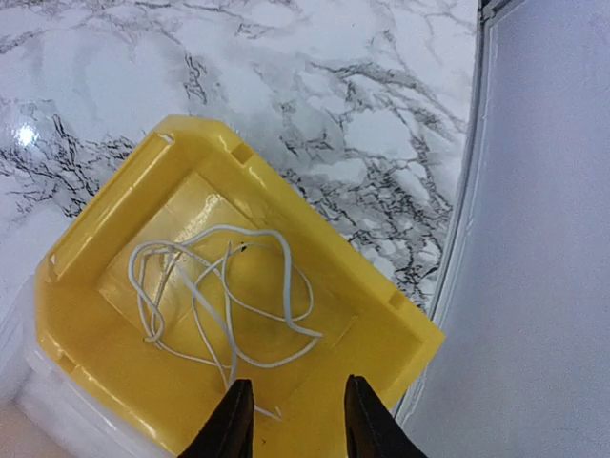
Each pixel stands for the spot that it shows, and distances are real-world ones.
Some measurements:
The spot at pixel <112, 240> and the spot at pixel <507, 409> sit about twenty-seven centimetres from each other.
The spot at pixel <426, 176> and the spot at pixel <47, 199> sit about twenty-seven centimetres from each other.
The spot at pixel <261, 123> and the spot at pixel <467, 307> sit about twenty-two centimetres from each other.
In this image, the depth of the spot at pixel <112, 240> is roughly sixteen centimetres.
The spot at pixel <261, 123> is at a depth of twenty-one centimetres.
